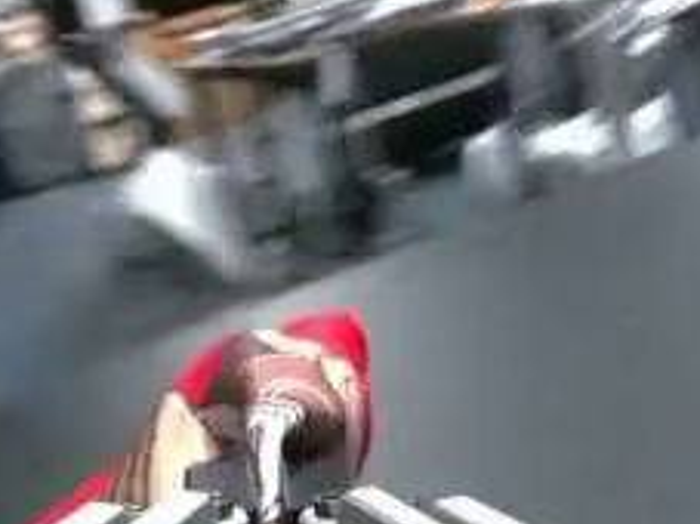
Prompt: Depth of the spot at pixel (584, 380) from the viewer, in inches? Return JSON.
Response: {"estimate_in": 18.2}

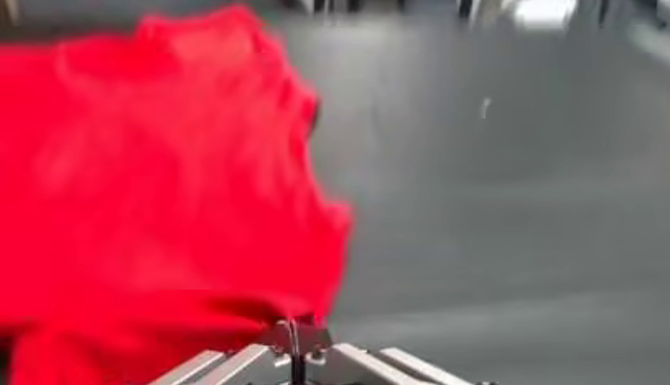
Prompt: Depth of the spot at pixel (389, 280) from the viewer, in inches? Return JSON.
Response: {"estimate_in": 13.6}

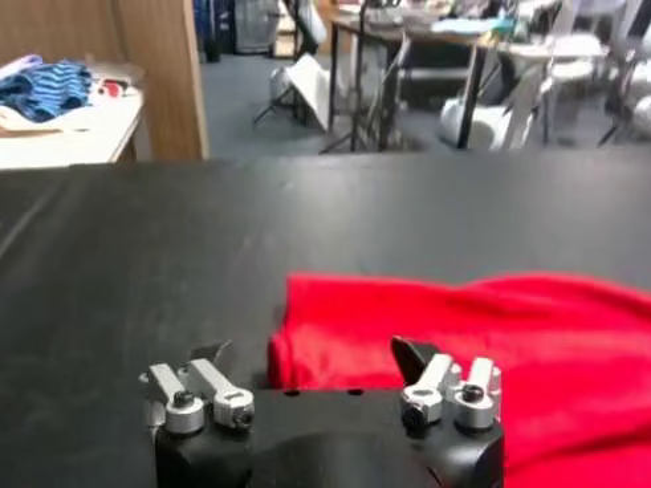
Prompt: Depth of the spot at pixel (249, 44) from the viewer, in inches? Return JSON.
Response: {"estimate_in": 220.8}

